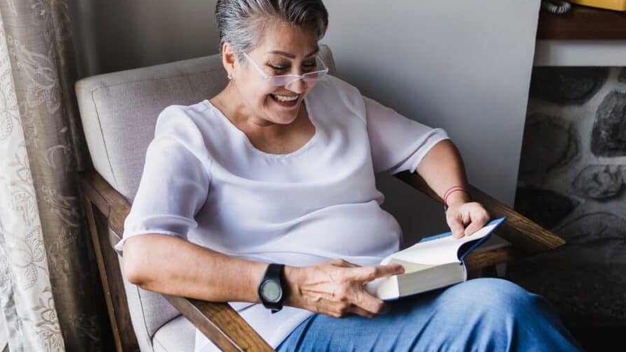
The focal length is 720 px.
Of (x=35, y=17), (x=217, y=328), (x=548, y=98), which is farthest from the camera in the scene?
(x=548, y=98)

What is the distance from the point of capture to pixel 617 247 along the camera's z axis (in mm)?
2533

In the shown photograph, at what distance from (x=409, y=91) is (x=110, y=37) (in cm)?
88

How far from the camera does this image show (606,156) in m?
2.39

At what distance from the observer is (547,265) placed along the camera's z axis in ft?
8.40

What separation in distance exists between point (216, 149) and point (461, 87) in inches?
35.0

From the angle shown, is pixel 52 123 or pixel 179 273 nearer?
pixel 179 273

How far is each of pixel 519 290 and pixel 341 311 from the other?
0.36 metres

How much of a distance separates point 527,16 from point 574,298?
0.98 meters

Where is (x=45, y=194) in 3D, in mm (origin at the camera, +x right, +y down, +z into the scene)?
(-639, 44, 1729)

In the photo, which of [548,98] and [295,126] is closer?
[295,126]

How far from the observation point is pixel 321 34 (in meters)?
1.57

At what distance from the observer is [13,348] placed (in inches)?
67.1

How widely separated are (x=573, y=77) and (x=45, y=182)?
63.5 inches

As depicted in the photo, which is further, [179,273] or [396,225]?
[396,225]

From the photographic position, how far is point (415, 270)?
1385 millimetres

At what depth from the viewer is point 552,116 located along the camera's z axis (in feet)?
7.72

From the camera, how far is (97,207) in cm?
174

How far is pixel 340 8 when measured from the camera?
2046 mm

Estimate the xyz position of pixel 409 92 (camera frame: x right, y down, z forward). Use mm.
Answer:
(291, -251, 2160)

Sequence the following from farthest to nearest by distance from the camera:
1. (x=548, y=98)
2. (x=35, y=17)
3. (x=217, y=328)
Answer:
1. (x=548, y=98)
2. (x=35, y=17)
3. (x=217, y=328)

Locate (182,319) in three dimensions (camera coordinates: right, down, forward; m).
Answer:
(-0.32, 0.35, 1.77)

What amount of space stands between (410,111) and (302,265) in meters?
0.78
